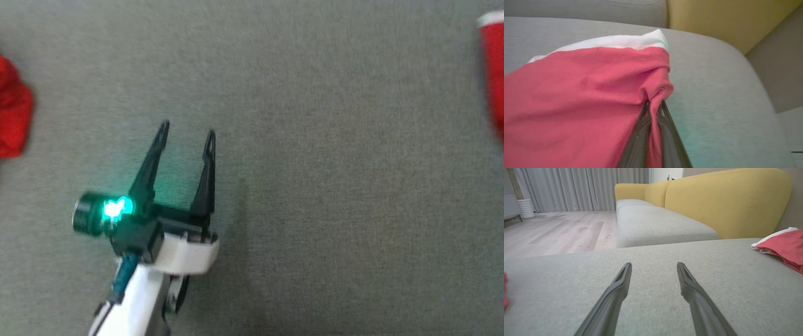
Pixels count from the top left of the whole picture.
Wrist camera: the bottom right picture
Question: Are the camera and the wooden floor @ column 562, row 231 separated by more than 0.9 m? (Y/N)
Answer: Y

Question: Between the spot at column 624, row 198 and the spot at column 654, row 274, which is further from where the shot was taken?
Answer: the spot at column 624, row 198

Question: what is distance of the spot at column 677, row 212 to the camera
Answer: 1.18 m

